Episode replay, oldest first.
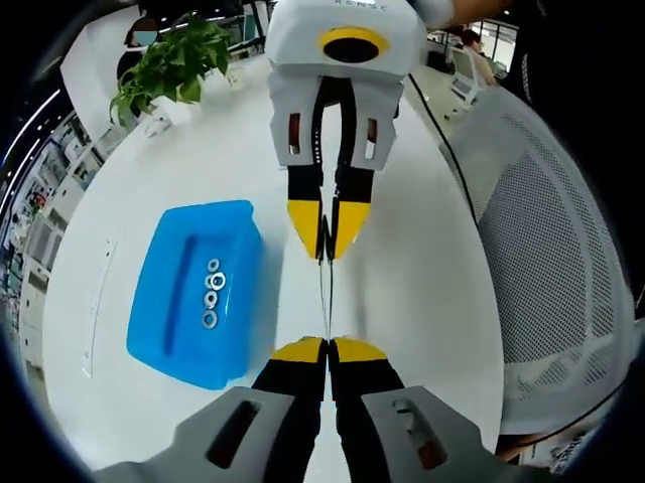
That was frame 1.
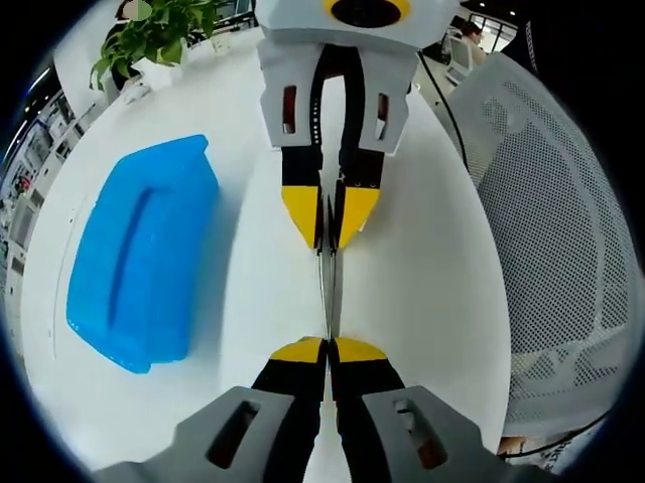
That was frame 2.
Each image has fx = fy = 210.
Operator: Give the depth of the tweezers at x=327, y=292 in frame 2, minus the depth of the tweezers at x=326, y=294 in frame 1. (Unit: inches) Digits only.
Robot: -2.2
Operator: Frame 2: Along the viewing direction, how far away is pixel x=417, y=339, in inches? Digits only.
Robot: 4.9
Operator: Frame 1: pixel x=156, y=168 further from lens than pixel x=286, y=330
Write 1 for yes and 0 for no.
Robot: 1
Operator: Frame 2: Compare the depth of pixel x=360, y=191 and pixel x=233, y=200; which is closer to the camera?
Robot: pixel x=360, y=191
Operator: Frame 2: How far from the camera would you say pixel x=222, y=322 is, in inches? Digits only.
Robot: 4.9
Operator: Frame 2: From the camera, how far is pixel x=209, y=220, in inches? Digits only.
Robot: 6.2
